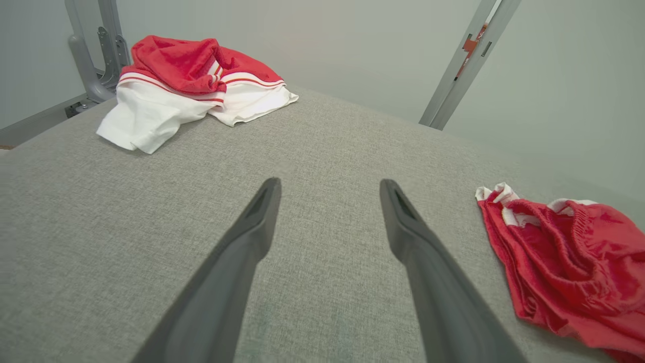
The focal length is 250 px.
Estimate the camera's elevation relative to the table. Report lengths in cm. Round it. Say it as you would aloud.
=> Seventeen centimetres.
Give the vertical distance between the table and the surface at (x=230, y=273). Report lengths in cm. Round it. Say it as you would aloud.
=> Ten centimetres.
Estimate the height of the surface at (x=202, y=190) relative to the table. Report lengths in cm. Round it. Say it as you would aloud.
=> Zero centimetres.
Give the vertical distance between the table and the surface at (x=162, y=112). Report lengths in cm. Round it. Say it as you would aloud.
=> Two centimetres.
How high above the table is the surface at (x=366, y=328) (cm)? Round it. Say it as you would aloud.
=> Zero centimetres.
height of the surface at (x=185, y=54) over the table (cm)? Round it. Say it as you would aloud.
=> Three centimetres.
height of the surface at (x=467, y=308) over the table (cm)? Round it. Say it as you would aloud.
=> Twelve centimetres.
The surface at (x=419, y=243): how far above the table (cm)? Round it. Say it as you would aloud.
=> Eleven centimetres.
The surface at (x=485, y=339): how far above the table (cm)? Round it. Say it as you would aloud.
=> Twelve centimetres.
